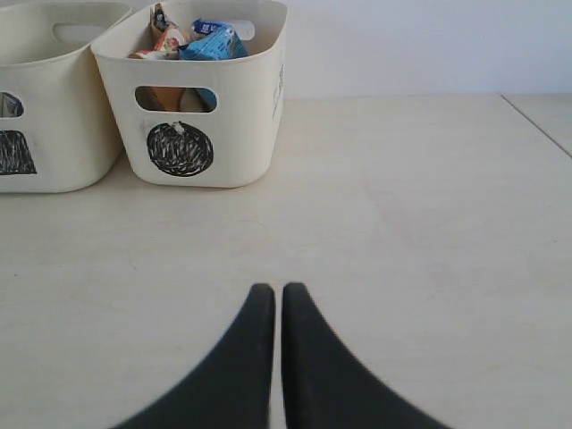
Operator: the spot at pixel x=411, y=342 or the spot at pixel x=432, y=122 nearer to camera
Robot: The spot at pixel x=411, y=342.
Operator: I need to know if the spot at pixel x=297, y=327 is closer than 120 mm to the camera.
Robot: Yes.
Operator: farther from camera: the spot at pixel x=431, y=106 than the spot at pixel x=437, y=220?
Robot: Yes.
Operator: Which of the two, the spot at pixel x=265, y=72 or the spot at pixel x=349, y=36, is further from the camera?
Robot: The spot at pixel x=349, y=36.
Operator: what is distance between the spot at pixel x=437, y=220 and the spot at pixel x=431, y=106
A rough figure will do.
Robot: 273 mm.
